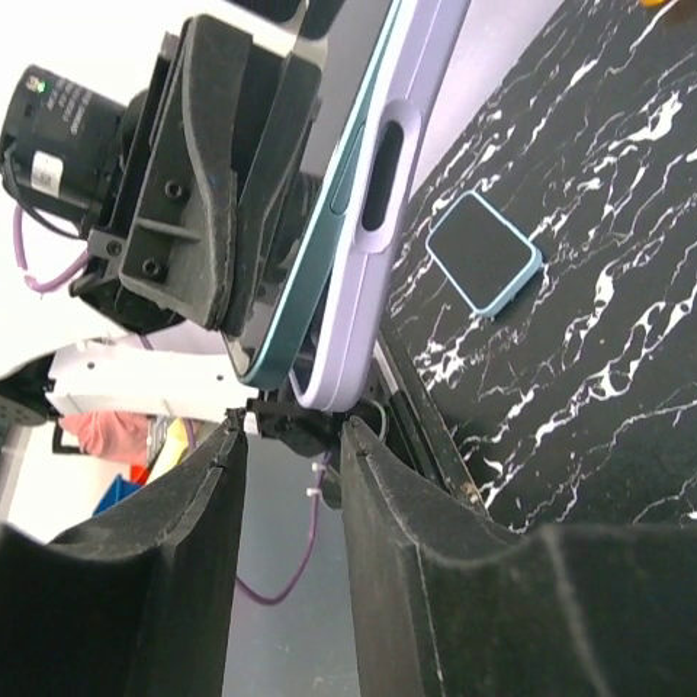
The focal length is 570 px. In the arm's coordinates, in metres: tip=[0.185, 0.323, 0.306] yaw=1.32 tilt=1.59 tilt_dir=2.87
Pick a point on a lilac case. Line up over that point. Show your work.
Lilac case: at (418, 51)
Spot straight below the gripper: right of the picture
Error right in the picture ≈ 0.084 m, ignoring height (the point only appears left of the landing spot because of the viewpoint)
Error up in the picture ≈ 0.019 m
Picture right, in the arm's axes = (cos(yaw), sin(yaw)) = (cos(1.32), sin(1.32)) = (0.248, 0.969)
Picture up, in the arm's axes = (-sin(yaw), cos(yaw)) = (-0.969, 0.248)
Move = error right * picture right + error up * picture up = 0.084 * (0.248, 0.969) + 0.019 * (-0.969, 0.248) = (0.002, 0.086) m
Goal = tip + move = (0.185, 0.323) + (0.002, 0.086) = (0.187, 0.409) m
Distance to move = sqrt(0.002^2 + 0.086^2) = 0.086 m
Lined up to begin with (within 0.02 m)? 0.086 >= 0.02, so no
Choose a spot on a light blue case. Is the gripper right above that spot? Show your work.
Light blue case: at (524, 275)
Spot straight below the gripper: right of the picture
Error right in the picture ≈ -0.045 m
Error up in the picture ≈ 0.292 m
Picture right, in the arm's axes = (cos(yaw), sin(yaw)) = (cos(1.32), sin(1.32)) = (0.248, 0.969)
Picture up, in the arm's axes = (-sin(yaw), cos(yaw)) = (-0.969, 0.248)
Move = error right * picture right + error up * picture up = -0.045 * (0.248, 0.969) + 0.292 * (-0.969, 0.248) = (-0.294, 0.029) m
Goal = tip + move = (0.185, 0.323) + (-0.294, 0.029) = (-0.109, 0.352) m
Distance to move = sqrt((-0.294)^2 + 0.029^2) = 0.295 m
Lined up (within 0.02 m)? 0.295 >= 0.02, so no
